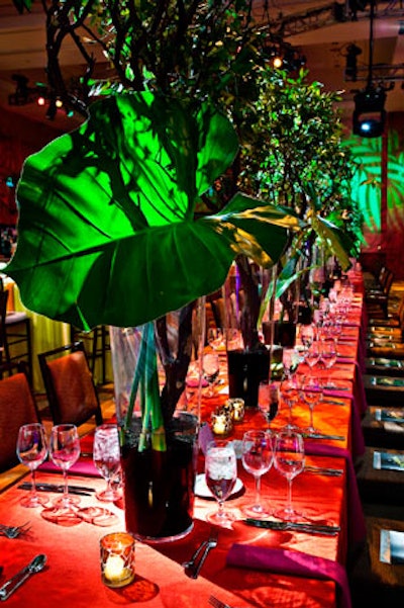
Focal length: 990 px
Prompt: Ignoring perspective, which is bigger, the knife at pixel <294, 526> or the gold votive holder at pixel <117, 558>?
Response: The knife

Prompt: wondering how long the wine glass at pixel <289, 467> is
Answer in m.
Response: 0.20 m

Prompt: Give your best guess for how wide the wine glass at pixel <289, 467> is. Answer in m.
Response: 0.07 m

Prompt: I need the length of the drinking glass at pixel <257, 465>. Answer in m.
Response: 0.20 m

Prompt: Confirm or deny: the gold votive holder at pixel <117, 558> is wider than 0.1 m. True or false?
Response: False

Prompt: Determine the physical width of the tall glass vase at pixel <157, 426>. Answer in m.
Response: 0.16 m

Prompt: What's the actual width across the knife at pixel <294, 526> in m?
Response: 0.02 m

